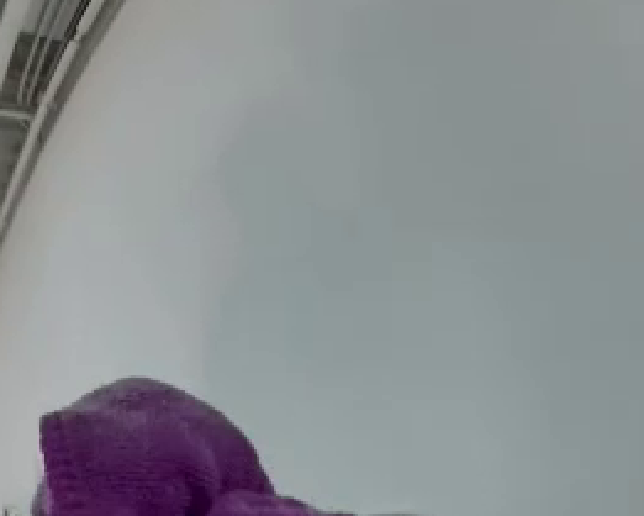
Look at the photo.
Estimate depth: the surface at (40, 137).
167.0 cm
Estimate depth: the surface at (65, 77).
144.7 cm
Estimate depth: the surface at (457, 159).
60.5 cm
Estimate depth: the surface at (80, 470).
6.3 cm
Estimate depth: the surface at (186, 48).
99.6 cm
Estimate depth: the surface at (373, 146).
67.8 cm
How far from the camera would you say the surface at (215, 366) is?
83.6 cm
